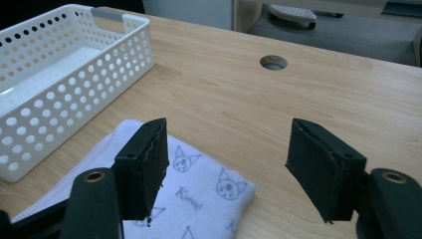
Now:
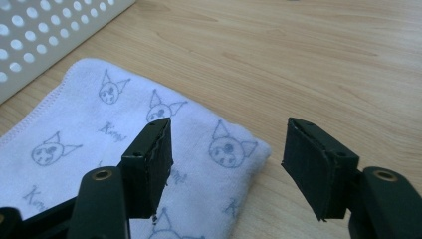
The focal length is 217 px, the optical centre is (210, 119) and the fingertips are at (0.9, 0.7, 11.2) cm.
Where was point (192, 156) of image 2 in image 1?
[205, 192]
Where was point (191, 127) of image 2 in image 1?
[204, 173]
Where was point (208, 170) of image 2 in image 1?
[216, 201]
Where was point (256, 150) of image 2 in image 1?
[246, 188]
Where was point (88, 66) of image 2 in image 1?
[129, 125]
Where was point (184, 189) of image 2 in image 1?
[201, 214]
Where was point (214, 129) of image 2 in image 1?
[219, 174]
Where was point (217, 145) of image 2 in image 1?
[221, 185]
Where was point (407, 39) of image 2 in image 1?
[353, 105]
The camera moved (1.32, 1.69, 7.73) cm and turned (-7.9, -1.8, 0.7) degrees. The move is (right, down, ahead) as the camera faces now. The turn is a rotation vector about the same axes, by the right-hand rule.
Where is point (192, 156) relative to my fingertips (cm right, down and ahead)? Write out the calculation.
Match in image 1: (205, 192)
Lens distortion: small
Without the rotation = (205, 192) rotated by (7.9, 1.8, -0.7) degrees = (213, 160)
Shift in x = 213 − 192 = 21 px
Pixels from centre = 213 − 210 = 3 px
Depth = (focal length × move right − pixels from centre × move ahead) / shift = (217 × 1.32 − 3 × 7.73) / 21 = (286.44 − 23.19) / 21 = 263.25 / 21 = 12.5 cm
Right of the camera = (x − centre x) × depth / focal length = (192 − 210) × 12.5 / 217 = -1.0 cm
Down from the camera = (y − centre y) × depth / focal length = (156 − 119) × 12.5 / 217 = 2.1 cm
Offset = (right, down, depth) − fingertips = (-1.0, 2.1, 12.5) − (0.9, 0.7, 11.2) = (-1.9, 1.4, 1.3) cm
If I closed now, would that point be between the fingertips? no
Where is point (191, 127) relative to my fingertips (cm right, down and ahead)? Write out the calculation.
Match in image 1: (204, 173)
Lens distortion: small
Without the rotation = (204, 173) rotated by (7.9, 1.8, -0.7) degrees = (211, 142)
Shift in x = 211 − 191 = 20 px
Pixels from centre = 211 − 210 = 1 px
Depth = (focal length × move right − pixels from centre × move ahead) / shift = (217 × 1.32 − 1 × 7.73) / 20 = (286.44 − 7.73) / 20 = 278.71 / 20 = 13.9 cm
Right of the camera = (x − centre x) × depth / focal length = (191 − 210) × 13.9 / 217 = -1.2 cm
Down from the camera = (y − centre y) × depth / focal length = (127 − 119) × 13.9 / 217 = 0.5 cm
Offset = (right, down, depth) − fingertips = (-1.2, 0.5, 13.9) − (0.9, 0.7, 11.2) = (-2.1, -0.2, 2.7) cm
If I closed now, would that point be between the fingertips? no
